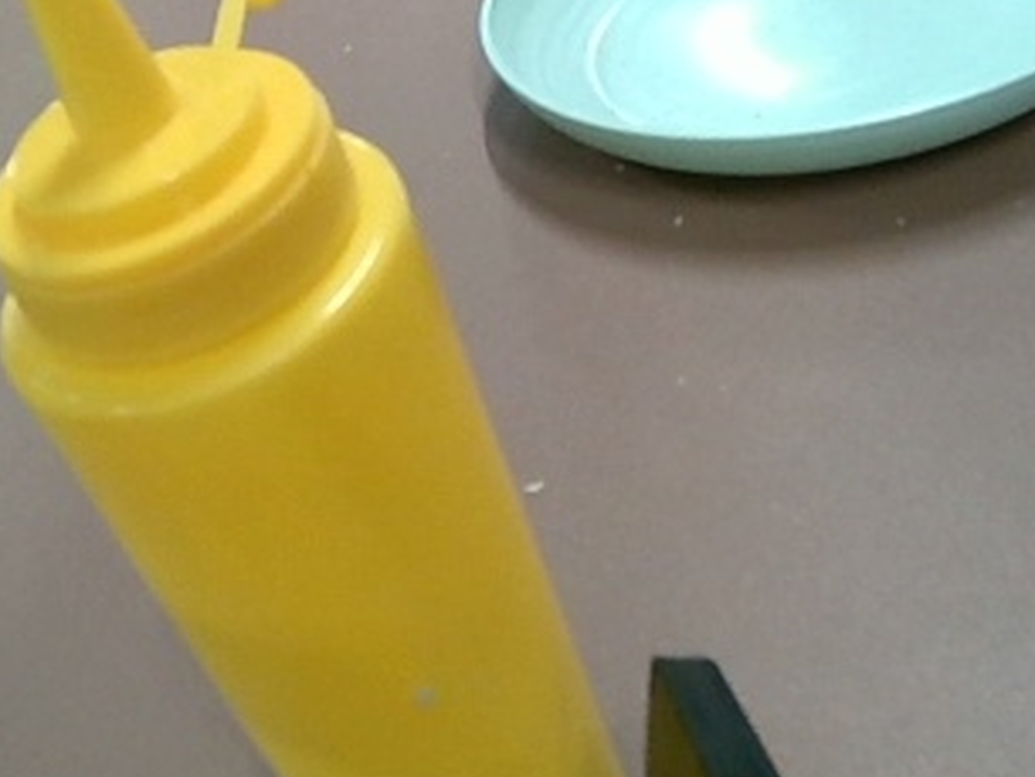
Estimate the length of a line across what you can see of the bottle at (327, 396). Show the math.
Physical size ≈ 4.5 cm
Endpoints: (84, 487), (463, 346)
Apparent size = √((463 − 84)² + (487 − 346)²) = 404 px
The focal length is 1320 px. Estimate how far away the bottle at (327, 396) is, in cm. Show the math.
Depth = focal length × physical size / apparent size = 1320 × 4.5 / 404 = 14.7 cm
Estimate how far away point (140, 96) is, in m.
0.130
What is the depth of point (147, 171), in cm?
12.7
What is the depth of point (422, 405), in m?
0.146
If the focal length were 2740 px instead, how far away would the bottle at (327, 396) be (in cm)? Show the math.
Depth = focal length × physical size / apparent size = 2740 × 4.5 / 404 = 30.5 cm
